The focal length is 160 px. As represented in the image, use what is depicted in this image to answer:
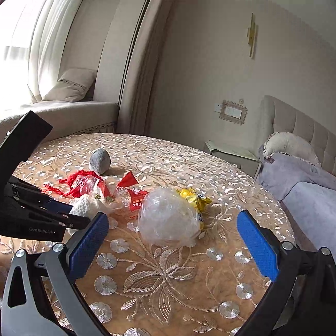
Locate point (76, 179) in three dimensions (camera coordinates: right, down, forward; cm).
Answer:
(-15.5, 1.8, 23.8)

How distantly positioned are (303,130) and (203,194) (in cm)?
170.4

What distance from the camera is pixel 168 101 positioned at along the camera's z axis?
140.1 centimetres

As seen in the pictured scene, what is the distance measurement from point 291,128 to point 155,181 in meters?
1.62

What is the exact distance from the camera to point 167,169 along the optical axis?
0.42 meters

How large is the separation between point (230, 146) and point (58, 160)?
137.4cm

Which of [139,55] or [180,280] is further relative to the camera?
[139,55]

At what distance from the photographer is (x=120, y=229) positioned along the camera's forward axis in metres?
0.20

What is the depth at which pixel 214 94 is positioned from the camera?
52.55 inches

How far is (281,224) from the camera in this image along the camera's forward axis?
10.43 inches

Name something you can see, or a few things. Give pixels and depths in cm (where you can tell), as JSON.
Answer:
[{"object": "clear plastic bag", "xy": [168, 220]}, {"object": "embroidered table", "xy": [163, 279], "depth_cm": 14.4}]

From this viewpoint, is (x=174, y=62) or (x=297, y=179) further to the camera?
(x=174, y=62)

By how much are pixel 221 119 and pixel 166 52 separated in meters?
0.85

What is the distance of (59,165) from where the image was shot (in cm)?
32.2

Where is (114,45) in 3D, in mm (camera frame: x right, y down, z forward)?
(-417, -927, 893)

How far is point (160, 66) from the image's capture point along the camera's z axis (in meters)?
1.27

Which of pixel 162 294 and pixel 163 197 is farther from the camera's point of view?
pixel 163 197

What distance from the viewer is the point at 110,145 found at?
512 millimetres
